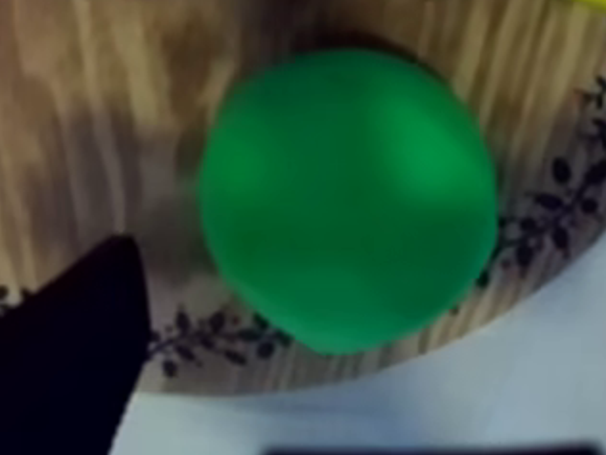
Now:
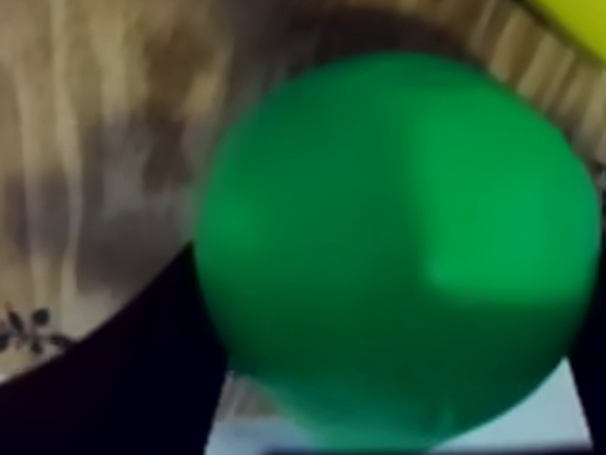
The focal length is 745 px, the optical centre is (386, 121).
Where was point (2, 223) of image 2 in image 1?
[54, 227]
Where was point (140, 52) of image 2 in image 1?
[159, 48]
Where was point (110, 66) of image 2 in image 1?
[135, 65]
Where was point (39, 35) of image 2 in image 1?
[69, 47]
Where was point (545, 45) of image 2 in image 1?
out of view
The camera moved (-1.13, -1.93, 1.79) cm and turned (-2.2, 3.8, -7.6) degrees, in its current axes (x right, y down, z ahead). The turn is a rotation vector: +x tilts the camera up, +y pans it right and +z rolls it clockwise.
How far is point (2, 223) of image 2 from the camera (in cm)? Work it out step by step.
Match in image 1: (54, 227)
Lens distortion: too large to triangulate
Estimated depth: about 19.2 cm
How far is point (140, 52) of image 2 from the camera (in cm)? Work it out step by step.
Match in image 1: (159, 48)
Lens distortion: too large to triangulate
Estimated depth: about 17.3 cm
